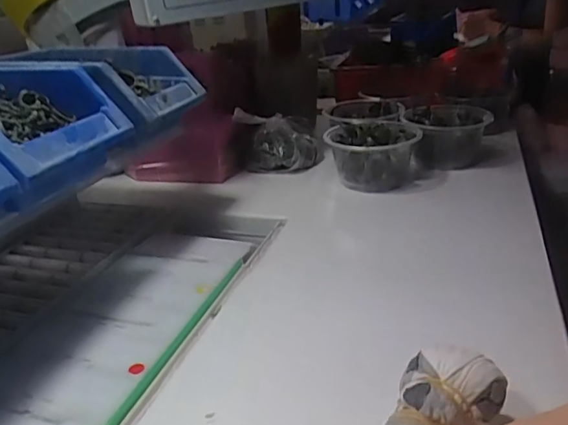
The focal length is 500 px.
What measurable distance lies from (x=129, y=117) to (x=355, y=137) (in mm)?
324

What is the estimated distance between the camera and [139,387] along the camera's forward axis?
0.33 metres

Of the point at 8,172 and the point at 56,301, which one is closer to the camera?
the point at 8,172

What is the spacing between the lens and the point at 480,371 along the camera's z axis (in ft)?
0.88

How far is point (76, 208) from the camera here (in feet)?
1.97

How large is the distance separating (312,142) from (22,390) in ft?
1.57

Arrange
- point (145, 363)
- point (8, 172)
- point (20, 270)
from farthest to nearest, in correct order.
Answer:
point (20, 270) → point (145, 363) → point (8, 172)

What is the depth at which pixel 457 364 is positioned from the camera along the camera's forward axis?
0.27 m

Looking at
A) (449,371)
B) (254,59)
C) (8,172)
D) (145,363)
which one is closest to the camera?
(449,371)

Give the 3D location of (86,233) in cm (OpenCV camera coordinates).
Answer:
(-21.4, 2.3, 54.5)

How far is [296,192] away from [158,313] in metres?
0.29

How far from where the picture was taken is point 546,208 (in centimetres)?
77.4

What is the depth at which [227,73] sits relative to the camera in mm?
901

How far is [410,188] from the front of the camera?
61.0 cm

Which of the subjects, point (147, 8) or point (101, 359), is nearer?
point (101, 359)

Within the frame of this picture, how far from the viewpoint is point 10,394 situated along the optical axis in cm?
32.7

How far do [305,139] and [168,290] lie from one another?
34.2 centimetres

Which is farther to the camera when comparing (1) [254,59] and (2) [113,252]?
(1) [254,59]

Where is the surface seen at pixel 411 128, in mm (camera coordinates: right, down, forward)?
(157, -103, 616)

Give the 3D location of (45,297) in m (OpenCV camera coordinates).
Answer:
(-0.208, 0.074, 0.440)

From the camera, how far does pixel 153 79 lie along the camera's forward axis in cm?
52.4

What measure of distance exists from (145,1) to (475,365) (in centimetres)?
44.0

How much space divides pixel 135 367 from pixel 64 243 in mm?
243
